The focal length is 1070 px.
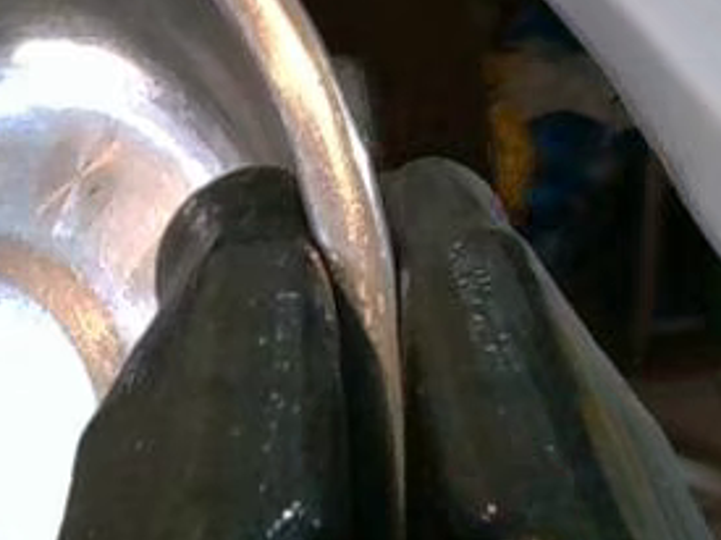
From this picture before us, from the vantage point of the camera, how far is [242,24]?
8.8 cm

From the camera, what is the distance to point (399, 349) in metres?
0.073

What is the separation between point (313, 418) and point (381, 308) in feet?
0.044

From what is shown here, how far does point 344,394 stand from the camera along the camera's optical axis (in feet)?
0.234

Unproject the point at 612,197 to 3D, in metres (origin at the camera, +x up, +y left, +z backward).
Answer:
(0.065, -0.218, -0.944)

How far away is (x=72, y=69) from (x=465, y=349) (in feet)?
0.304

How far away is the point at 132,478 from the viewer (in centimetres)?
6.2

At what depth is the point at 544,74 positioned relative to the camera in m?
0.838

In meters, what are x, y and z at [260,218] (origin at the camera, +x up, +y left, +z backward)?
(0.004, 0.008, -0.080)

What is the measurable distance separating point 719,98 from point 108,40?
0.607ft

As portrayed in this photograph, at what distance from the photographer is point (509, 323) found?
0.229 ft

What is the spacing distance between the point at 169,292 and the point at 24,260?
0.240ft

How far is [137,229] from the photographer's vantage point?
5.24 inches

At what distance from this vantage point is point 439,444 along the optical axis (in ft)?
0.212

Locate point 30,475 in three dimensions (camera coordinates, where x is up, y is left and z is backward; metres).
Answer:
(-0.026, 0.042, -0.135)

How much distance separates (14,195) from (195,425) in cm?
9.6

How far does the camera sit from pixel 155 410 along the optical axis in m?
0.065
